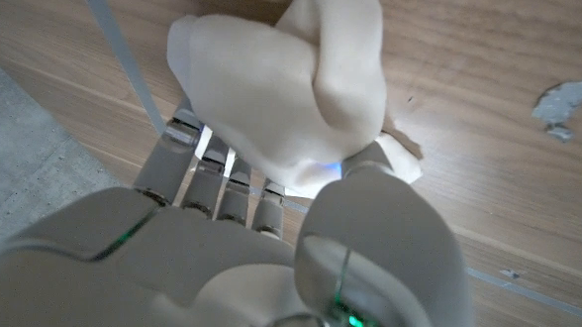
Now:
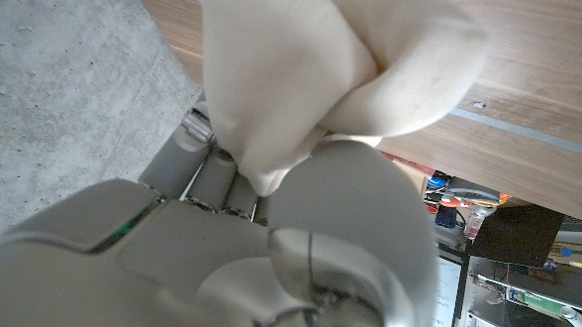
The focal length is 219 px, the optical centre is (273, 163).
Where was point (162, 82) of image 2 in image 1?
[59, 188]
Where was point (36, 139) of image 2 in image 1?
out of view
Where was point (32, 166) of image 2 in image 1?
out of view
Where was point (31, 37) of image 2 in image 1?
out of view
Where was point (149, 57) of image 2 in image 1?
[34, 158]
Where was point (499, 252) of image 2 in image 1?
out of view
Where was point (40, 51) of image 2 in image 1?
out of view
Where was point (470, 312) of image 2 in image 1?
out of view
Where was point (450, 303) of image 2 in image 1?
out of view
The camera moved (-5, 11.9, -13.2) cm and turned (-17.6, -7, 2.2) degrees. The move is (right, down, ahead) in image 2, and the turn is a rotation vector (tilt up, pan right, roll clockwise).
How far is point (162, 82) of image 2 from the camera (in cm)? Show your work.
Match in image 1: (59, 188)
Lens distortion: small, but non-square pixels can throw off triangulation
Estimated depth ~ 57.1 cm
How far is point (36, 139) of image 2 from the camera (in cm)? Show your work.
Match in image 1: out of view, so can't triangulate
Estimated depth ~ 34.5 cm
